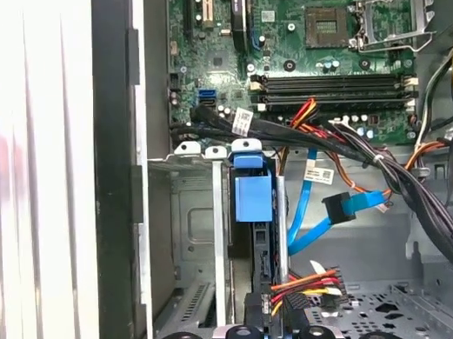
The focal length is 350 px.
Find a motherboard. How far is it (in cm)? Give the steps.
Pixel: (269, 37)
Edge pixels: (169, 54), (414, 54)
Apparent size = 414 - 169 = 245 px
Real size ≈ 24.2 cm
Depth = focal length * real size / apparent size = 350 * 24.2 / 245 = 34.6 cm
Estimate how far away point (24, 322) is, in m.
0.359
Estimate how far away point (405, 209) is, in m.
0.354
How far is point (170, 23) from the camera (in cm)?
34.4
